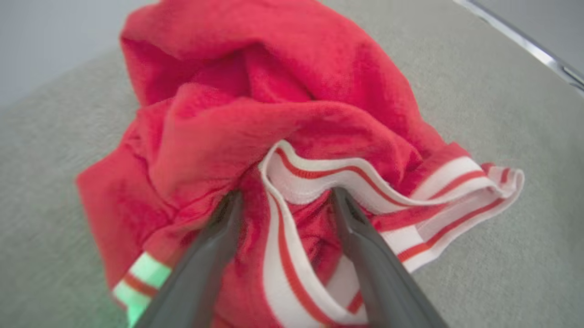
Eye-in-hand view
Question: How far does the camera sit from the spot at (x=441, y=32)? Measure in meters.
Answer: roughly 0.271 m

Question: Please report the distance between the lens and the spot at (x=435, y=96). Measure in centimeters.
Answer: roughly 20.4 cm

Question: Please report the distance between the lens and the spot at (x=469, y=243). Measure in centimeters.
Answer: roughly 14.4 cm

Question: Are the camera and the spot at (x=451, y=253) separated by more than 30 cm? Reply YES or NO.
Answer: NO

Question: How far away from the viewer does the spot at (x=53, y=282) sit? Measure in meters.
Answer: roughly 0.109 m

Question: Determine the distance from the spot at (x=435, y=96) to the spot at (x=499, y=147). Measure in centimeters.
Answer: roughly 6.9 cm

